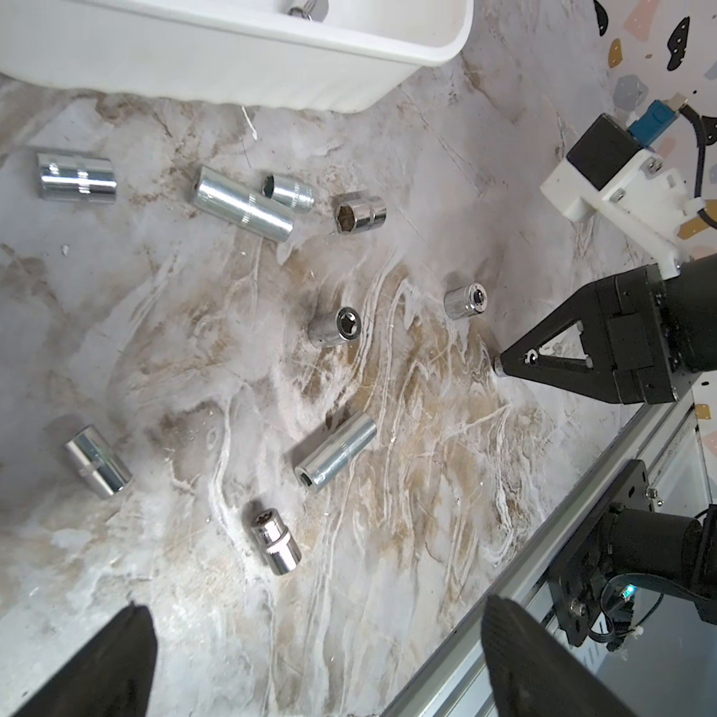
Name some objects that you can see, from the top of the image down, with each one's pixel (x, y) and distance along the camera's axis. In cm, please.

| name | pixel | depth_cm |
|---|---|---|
| long silver socket | [69, 178] | 15.2 |
| long silver socket | [286, 191] | 20.7 |
| long silver socket | [216, 194] | 18.4 |
| long silver socket | [355, 212] | 22.7 |
| long silver socket | [471, 300] | 27.5 |
| long silver socket | [343, 326] | 21.0 |
| long silver socket | [340, 447] | 21.4 |
| long silver socket | [94, 460] | 15.4 |
| long silver socket | [279, 547] | 19.2 |

